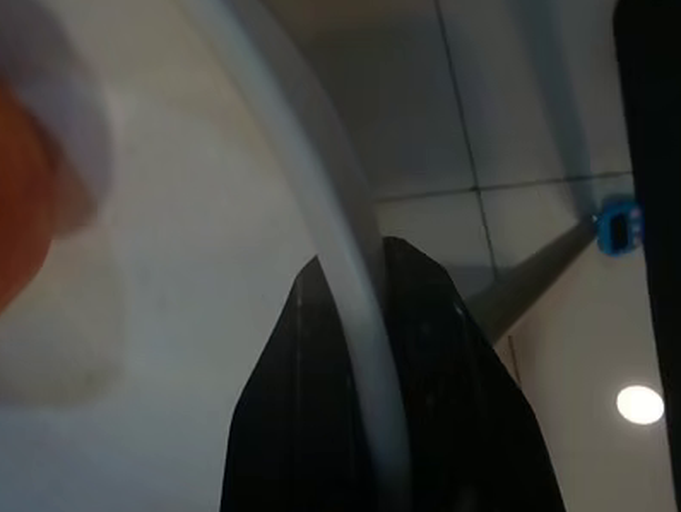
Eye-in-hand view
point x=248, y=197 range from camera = 120 millimetres
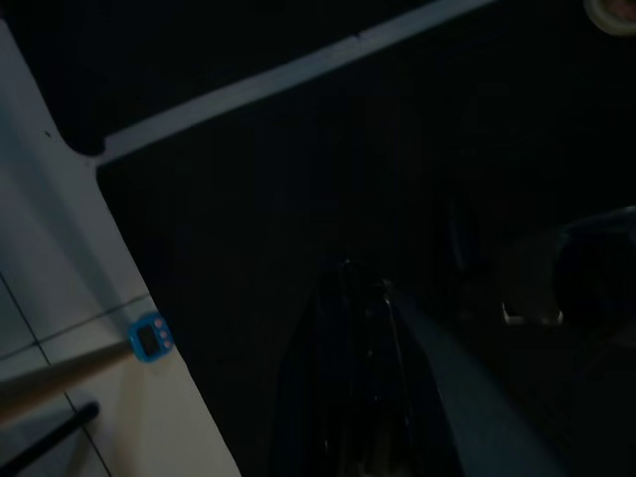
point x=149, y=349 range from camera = 595 millimetres
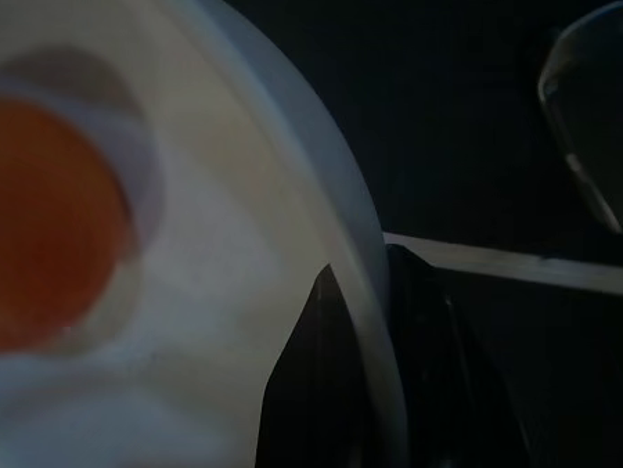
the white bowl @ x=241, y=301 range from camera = 137 millimetres
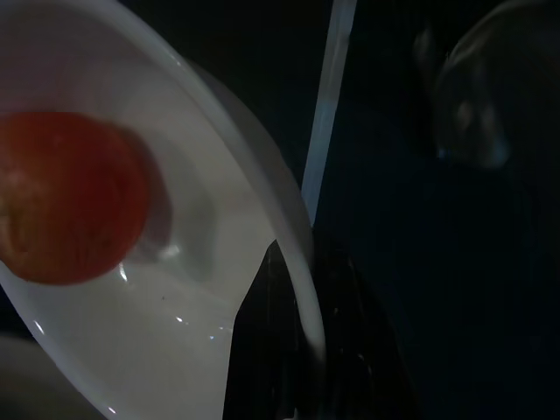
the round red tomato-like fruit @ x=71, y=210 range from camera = 112 millimetres
